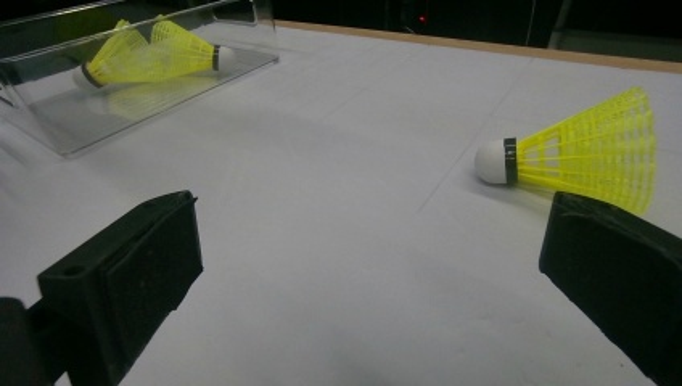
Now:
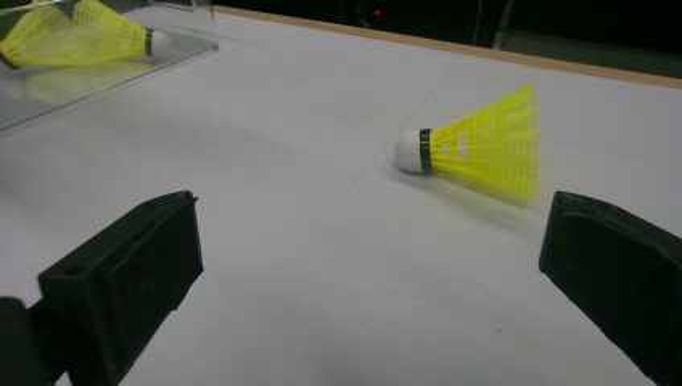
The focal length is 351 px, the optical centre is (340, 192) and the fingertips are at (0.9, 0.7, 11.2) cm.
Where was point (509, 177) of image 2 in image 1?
[614, 190]
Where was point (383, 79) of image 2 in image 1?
[448, 86]
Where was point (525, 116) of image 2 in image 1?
[636, 123]
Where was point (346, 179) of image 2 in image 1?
[422, 191]
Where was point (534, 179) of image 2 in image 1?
[648, 193]
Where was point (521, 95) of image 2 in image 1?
[630, 100]
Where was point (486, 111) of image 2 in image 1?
[584, 118]
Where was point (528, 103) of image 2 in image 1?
[640, 108]
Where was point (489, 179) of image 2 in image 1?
[589, 192]
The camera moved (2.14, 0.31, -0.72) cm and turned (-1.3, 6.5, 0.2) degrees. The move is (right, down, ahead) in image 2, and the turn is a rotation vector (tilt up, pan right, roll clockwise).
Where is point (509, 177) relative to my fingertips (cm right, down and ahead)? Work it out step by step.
In image 1: (614, 190)
Lens distortion: small
Corrected for the turn = (614, 190) rotated by (1.3, -6.5, -0.2) degrees = (555, 182)
Shift in x = 555 − 509 = 46 px
Pixels from centre = 555 − 340 = 215 px
Depth = (focal length × move right − pixels from centre × move ahead) / shift = (351 × 2.14 − 215 × (-0.72)) / 46 = (751.14 − (-154.8)) / 46 = 905.94 / 46 = 19.7 cm
Right of the camera = (x − centre x) × depth / focal length = (509 − 340) × 19.7 / 351 = 9.5 cm
Down from the camera = (y − centre y) × depth / focal length = (177 − 192) × 19.7 / 351 = -0.8 cm
From the fingertips = (right, down, depth) − fingertips = (9.5, -0.8, 19.7) − (0.9, 0.7, 11.2) = (8.6, -1.5, 8.5) cm
Would the fingertips close on that exact spot? no
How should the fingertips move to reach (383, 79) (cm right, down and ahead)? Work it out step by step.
In image 1: (448, 86)
Lens distortion: small
Corrected for the turn = (448, 86) rotated by (1.3, -6.5, -0.2) degrees = (406, 80)
Shift in x = 406 − 383 = 23 px
Pixels from centre = 406 − 340 = 66 px
Depth = (focal length × move right − pixels from centre × move ahead) / shift = (351 × 2.14 − 66 × (-0.72)) / 23 = (751.14 − (-47.52)) / 23 = 798.66 / 23 = 34.7 cm
Right of the camera = (x − centre x) × depth / focal length = (383 − 340) × 34.7 / 351 = 4.3 cm
Down from the camera = (y − centre y) × depth / focal length = (79 − 192) × 34.7 / 351 = -11.2 cm
From the fingertips = (right, down, depth) − fingertips = (4.3, -11.2, 34.7) − (0.9, 0.7, 11.2) = (3.4, -11.9, 23.5) cm
Would the fingertips close on that exact spot? no
